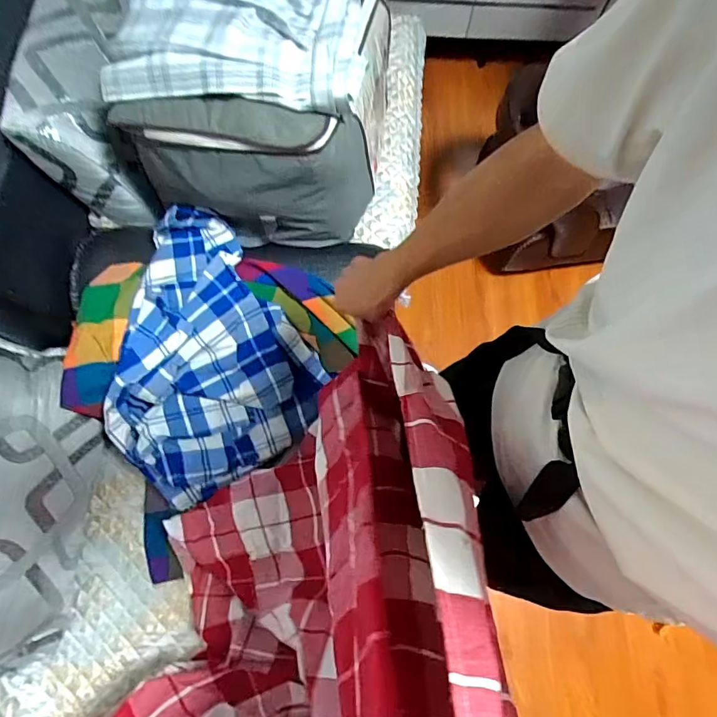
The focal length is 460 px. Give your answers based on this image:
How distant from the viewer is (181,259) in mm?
869

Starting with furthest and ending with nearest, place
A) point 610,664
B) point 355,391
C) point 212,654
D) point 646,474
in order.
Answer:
point 610,664 → point 212,654 → point 355,391 → point 646,474

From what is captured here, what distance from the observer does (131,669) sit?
820 millimetres

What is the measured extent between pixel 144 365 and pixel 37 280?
1.061 feet

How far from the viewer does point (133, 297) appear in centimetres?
85.5

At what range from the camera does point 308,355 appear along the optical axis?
0.893m

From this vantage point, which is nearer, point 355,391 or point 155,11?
point 355,391

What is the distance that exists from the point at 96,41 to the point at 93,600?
1.015 meters

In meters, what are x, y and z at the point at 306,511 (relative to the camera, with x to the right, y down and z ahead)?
(-0.093, 0.270, 0.812)

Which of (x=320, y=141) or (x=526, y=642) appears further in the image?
(x=526, y=642)

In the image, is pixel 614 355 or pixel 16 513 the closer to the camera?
pixel 614 355

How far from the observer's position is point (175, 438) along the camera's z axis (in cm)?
83.3

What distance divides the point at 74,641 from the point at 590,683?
1.250 metres

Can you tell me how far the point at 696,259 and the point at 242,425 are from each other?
0.783 meters

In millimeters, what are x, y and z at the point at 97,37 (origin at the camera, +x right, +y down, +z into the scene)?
(-470, -578, 826)

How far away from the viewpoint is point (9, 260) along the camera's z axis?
882 mm

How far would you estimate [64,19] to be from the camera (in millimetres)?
814

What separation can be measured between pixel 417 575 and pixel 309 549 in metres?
0.338

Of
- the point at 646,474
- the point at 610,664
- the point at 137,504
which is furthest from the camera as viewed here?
the point at 610,664

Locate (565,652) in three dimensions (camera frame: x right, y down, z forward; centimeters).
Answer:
(56.7, 80.6, 126.1)

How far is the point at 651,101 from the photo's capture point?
25.3cm

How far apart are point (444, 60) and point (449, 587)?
6.071 ft

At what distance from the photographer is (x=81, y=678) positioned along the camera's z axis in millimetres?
803
